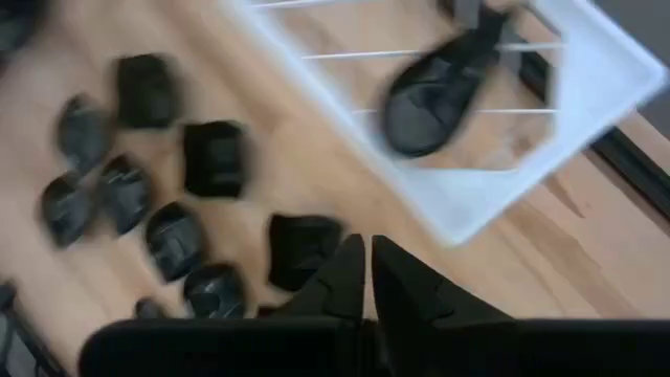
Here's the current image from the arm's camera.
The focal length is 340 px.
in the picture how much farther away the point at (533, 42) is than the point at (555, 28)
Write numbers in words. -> Twelve centimetres
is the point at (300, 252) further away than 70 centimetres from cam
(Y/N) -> N
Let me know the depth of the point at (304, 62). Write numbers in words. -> Twenty-three centimetres
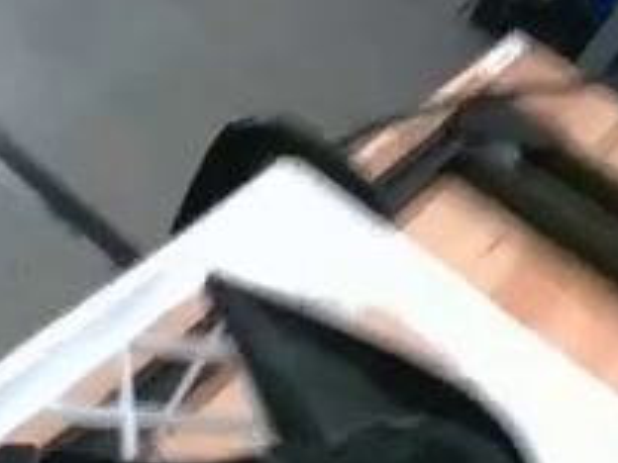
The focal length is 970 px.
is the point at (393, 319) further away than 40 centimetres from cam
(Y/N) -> N
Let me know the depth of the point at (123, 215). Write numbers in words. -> One hundred seventy-two centimetres
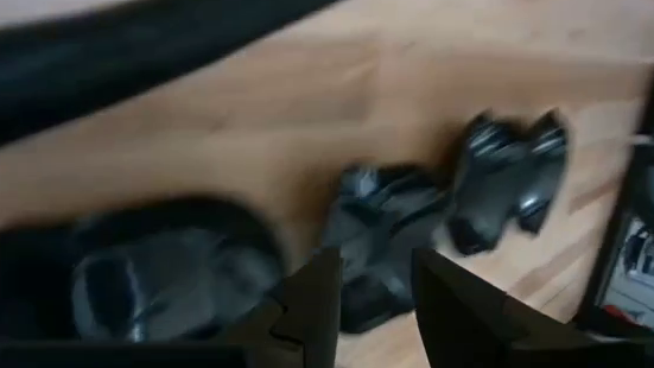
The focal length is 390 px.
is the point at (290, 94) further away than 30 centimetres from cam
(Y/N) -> N
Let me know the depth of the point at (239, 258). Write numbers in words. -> Fourteen centimetres
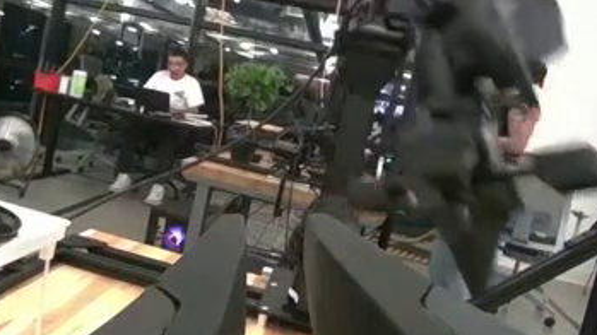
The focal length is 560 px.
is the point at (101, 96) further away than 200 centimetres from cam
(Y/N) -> Y
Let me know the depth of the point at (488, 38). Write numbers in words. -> Forty-two centimetres
